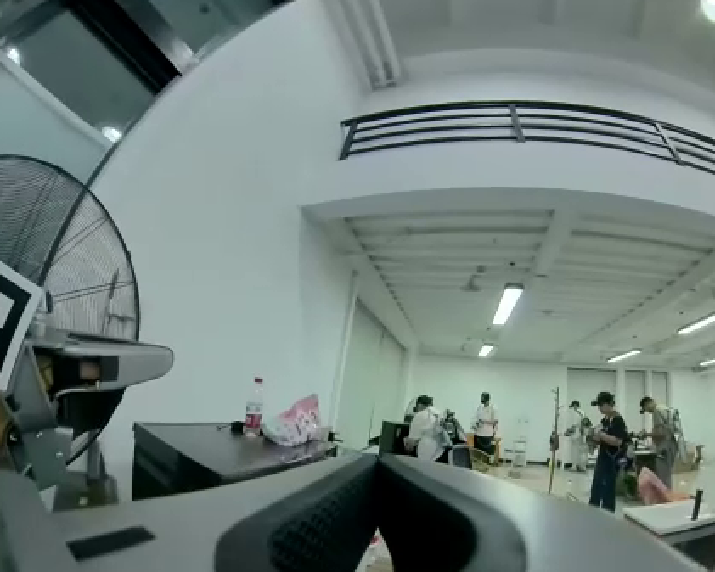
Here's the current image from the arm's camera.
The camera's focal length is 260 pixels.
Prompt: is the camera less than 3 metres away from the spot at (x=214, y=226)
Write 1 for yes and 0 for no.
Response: 1

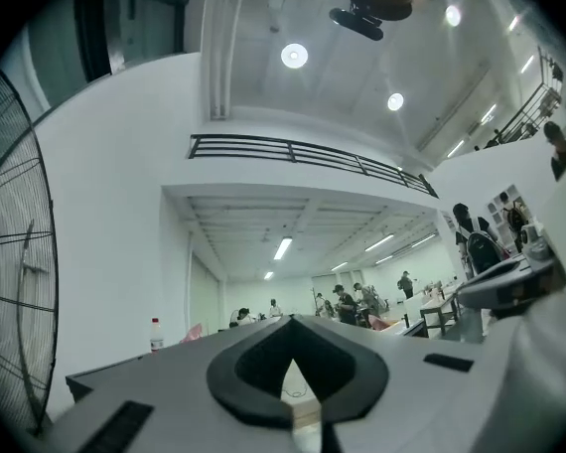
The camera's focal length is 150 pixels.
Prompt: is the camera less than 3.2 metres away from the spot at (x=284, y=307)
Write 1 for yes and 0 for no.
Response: 0

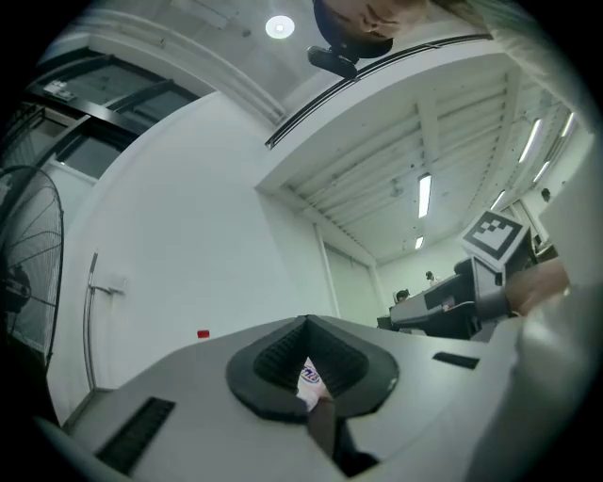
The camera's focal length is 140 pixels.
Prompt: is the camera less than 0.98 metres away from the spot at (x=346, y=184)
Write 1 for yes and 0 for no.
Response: 0

